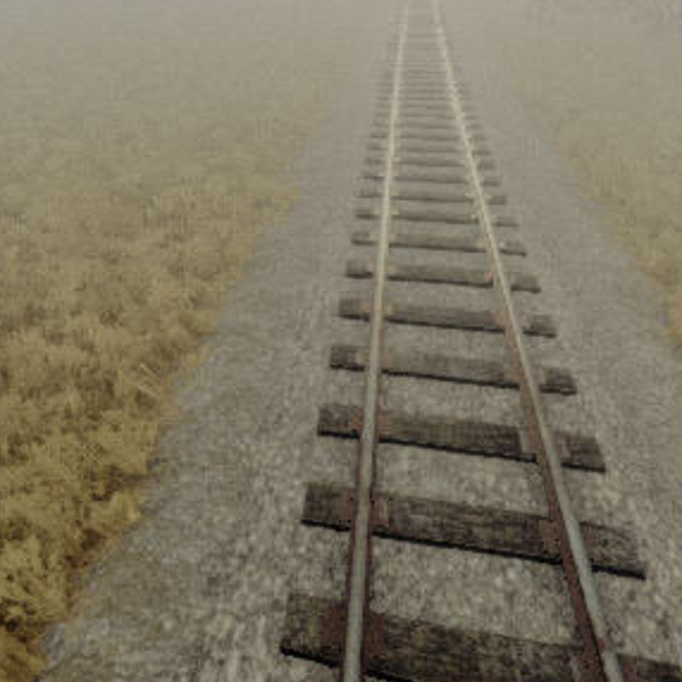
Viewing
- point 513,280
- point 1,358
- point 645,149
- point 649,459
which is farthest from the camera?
point 645,149

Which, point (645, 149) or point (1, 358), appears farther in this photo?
point (645, 149)

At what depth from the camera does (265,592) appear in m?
5.92

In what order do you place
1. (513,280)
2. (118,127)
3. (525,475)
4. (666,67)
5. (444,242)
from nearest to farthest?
1. (525,475)
2. (513,280)
3. (444,242)
4. (118,127)
5. (666,67)

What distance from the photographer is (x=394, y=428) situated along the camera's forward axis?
25.4 feet

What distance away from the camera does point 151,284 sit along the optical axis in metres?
10.6

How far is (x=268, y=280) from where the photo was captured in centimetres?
1098

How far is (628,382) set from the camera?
363 inches

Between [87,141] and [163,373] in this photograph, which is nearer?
[163,373]

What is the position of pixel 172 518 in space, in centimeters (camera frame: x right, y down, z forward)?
(-148, 150, 668)

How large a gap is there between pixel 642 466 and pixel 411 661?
10.8 feet

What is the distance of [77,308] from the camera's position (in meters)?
10.4

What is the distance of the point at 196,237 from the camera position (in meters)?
12.1

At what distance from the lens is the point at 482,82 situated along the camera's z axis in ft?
80.5

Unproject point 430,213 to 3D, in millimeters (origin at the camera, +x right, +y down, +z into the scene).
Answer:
(1393, -2193, 13092)

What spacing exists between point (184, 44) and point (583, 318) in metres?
28.7

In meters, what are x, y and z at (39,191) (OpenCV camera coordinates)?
(-6.23, -3.08, 14.69)

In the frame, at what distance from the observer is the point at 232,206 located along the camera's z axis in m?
14.2

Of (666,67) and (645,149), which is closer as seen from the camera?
(645,149)

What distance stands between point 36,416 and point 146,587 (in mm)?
2744

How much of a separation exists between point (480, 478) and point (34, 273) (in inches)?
268

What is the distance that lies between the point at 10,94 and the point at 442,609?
22.7m
